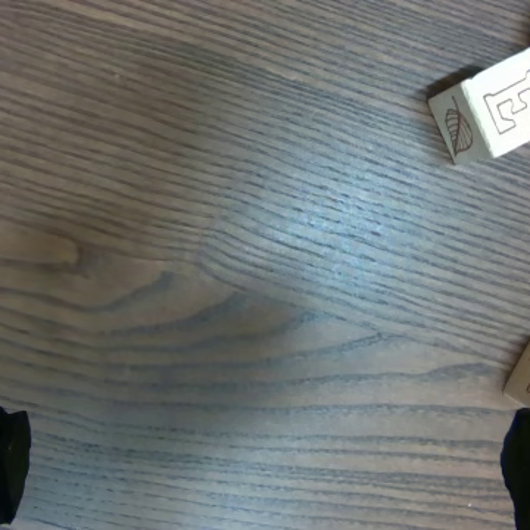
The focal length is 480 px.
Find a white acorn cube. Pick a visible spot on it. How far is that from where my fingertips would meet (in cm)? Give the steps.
Where the fingertips would meet: at (242, 435), depth ≈ 9.5 cm
White acorn cube: at (496, 111), depth ≈ 17.2 cm
Forward = object depth − fingertip depth = 17.2 − 9.5 = 7.7 cm
Right of the fingertips ≈ 9.1 cm
Down from the fingertips ≈ -9.0 cm
Distance = √(forward² + right² + down²) = √(7.7² + 9.1² + (-9.0)²) = 14.9 cm
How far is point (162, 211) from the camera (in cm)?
19.7
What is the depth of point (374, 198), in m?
0.202
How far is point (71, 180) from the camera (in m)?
0.193
